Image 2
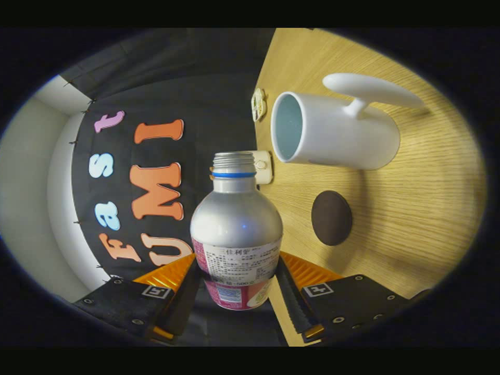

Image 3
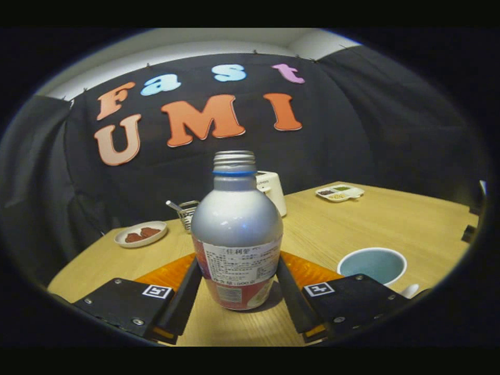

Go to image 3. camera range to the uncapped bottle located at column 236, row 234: 9.4 centimeters.
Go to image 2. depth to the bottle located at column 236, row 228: 9.4 centimeters.
